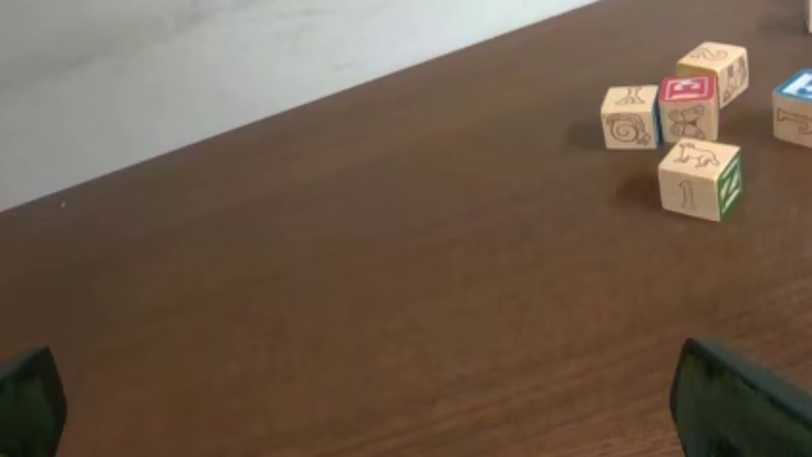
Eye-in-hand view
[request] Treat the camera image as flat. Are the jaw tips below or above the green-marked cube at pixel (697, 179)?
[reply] below
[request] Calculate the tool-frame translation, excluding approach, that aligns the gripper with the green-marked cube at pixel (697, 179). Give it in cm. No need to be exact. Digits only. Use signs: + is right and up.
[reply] 16, -8
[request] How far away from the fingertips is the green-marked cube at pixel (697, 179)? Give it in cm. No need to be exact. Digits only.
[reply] 27
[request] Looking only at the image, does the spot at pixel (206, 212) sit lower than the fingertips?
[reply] no
